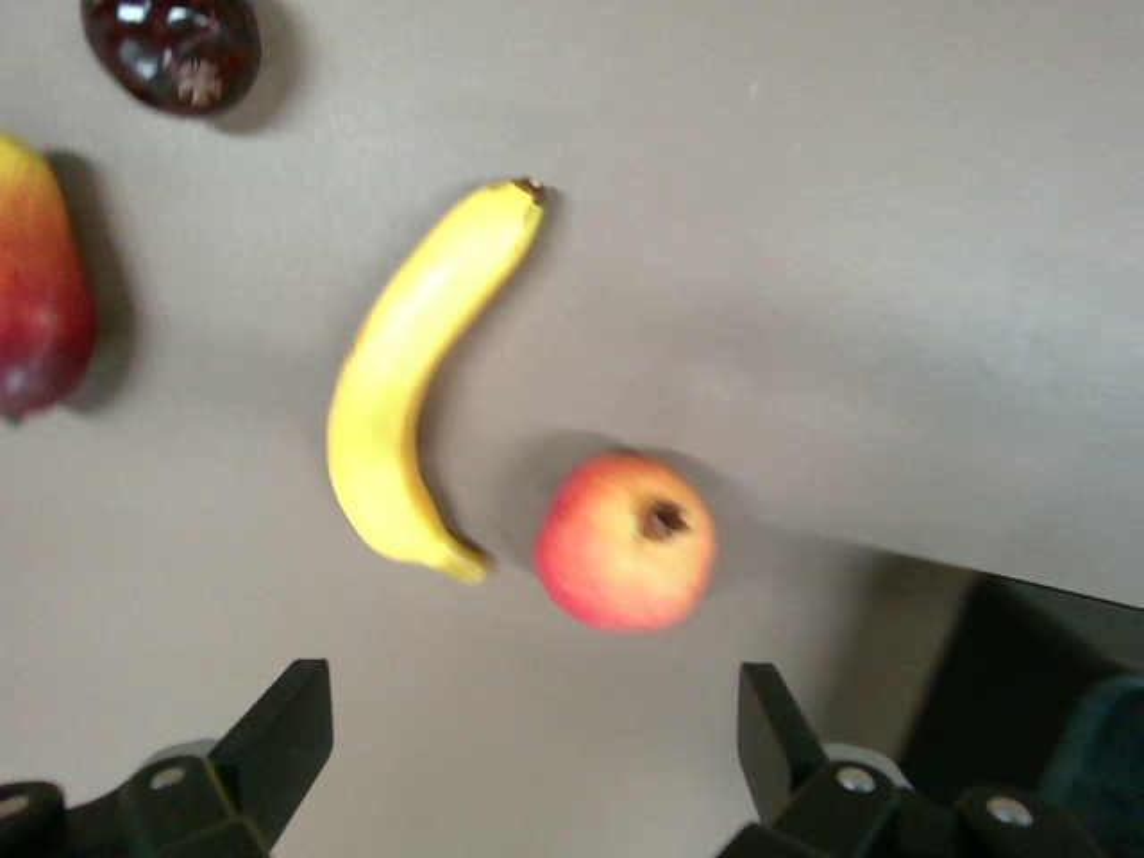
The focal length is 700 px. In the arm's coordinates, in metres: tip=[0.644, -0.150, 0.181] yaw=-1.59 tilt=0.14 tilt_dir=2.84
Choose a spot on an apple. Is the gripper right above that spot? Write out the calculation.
Apple: pixel (626, 537)
Spot straight below the gripper: (564, 520)
Gap right in the picture ≈ 0.026 m
Gap up in the picture ≈ -0.003 m
Picture right, in the arm's axes = (cos(yaw), sin(yaw)) = (cos(-1.59), sin(-1.59)) = (-0.019, -1.000)
Picture up, in the arm's axes = (-sin(yaw), cos(yaw)) = (1.000, -0.019)
Move = gap right · picture right + gap up · picture up = 0.026 · (-0.019, -1.000) + (-0.003) · (1.000, -0.019) = (-0.003, -0.026) m
New position = tip + move = (0.644, -0.150) + (-0.003, -0.026) = (0.641, -0.176) m
Length of the move = √((-0.003)² + (-0.026)²) = 0.026 m
Lined up (within 0.02 m)? 0.026 ≥ 0.02, so no
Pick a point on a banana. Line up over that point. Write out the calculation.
Banana: pixel (458, 267)
Spot straight below the gripper: (564, 520)
Gap right in the picture ≈ -0.043 m
Gap up in the picture ≈ 0.102 m
Picture right, in the arm's axes = (cos(yaw), sin(yaw)) = (cos(-1.59), sin(-1.59)) = (-0.019, -1.000)
Picture up, in the arm's axes = (-sin(yaw), cos(yaw)) = (1.000, -0.019)
Move = gap right · picture right + gap up · picture up = -0.043 · (-0.019, -1.000) + 0.102 · (1.000, -0.019) = (0.103, 0.041) m
New position = tip + move = (0.644, -0.150) + (0.103, 0.041) = (0.747, -0.109) m
Length of the move = √(0.103² + 0.041²) = 0.111 m
Lined up before moving (within 0.02 m)? 0.111 ≥ 0.02, so no
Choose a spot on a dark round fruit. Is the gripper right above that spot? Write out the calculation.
Dark round fruit: pixel (185, 54)
Spot straight below the gripper: (564, 520)
Gap right in the picture ≈ -0.142 m
Gap up in the picture ≈ 0.182 m
Picture right, in the arm's axes = (cos(yaw), sin(yaw)) = (cos(-1.59), sin(-1.59)) = (-0.019, -1.000)
Picture up, in the arm's axes = (-sin(yaw), cos(yaw)) = (1.000, -0.019)
Move = gap right · picture right + gap up · picture up = -0.142 · (-0.019, -1.000) + 0.182 · (1.000, -0.019) = (0.185, 0.139) m
New position = tip + move = (0.644, -0.150) + (0.185, 0.139) = (0.829, -0.011) m
Length of the move = √(0.185² + 0.139²) = 0.231 m
Lined up (within 0.02 m)? 0.231 ≥ 0.02, so no
